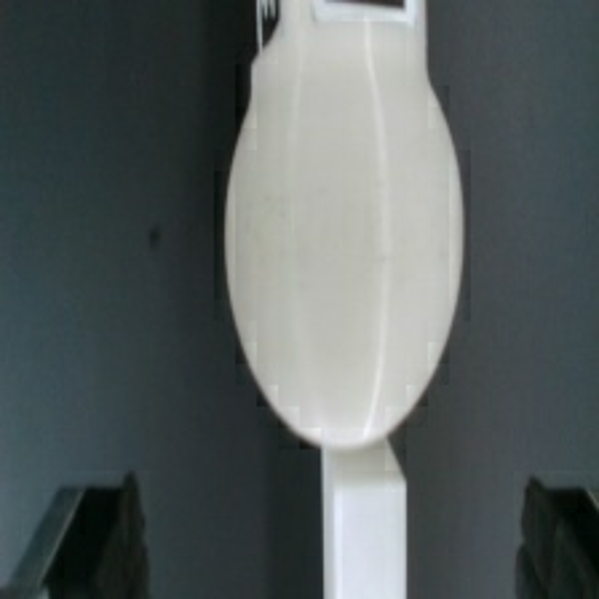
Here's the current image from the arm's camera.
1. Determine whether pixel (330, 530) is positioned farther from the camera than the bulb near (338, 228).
yes
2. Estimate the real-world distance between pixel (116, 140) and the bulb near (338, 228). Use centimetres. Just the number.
8.3
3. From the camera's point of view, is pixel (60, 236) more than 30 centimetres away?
no
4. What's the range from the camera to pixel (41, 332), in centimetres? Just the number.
13.7
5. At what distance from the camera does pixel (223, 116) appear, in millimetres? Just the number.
135
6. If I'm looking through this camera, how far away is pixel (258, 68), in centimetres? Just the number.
9.6
